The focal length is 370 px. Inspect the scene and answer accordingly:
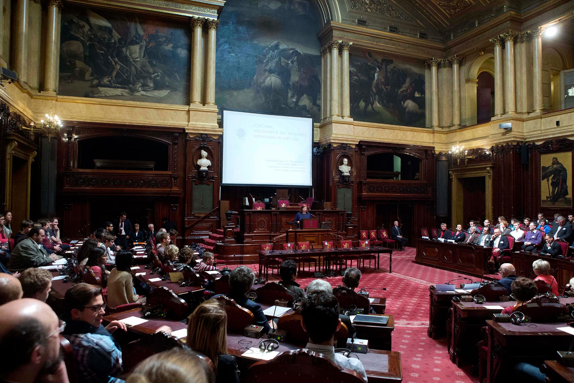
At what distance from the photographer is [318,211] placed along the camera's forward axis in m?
12.8

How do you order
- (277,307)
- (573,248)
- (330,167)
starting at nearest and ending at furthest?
(277,307), (573,248), (330,167)

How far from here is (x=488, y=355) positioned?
3479 mm

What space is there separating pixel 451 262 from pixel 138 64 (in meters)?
12.6

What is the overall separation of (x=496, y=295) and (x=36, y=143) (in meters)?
13.1

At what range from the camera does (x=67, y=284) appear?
15.4 ft

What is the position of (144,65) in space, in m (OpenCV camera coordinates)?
(-5.29, -4.68, 13.85)

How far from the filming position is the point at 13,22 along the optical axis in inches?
441

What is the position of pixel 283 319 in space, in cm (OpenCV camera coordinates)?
(-2, 102, 297)

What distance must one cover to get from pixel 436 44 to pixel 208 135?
11484 mm

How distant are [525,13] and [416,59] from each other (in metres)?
4.59

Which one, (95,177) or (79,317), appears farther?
(95,177)

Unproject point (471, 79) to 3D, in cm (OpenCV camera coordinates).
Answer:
(829, -504, 1680)

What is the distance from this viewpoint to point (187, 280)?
454cm

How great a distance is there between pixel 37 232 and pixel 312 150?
11.1m

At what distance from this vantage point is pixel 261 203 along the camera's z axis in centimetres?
1313

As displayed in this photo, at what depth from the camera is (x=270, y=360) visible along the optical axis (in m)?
2.06

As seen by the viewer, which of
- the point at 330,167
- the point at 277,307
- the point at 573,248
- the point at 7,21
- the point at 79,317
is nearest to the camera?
the point at 79,317

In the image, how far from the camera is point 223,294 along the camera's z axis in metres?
4.41

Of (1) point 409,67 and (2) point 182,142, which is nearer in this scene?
(2) point 182,142

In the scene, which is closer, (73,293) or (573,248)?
(73,293)

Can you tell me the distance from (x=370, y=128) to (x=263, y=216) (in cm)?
707

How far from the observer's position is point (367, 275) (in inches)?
385
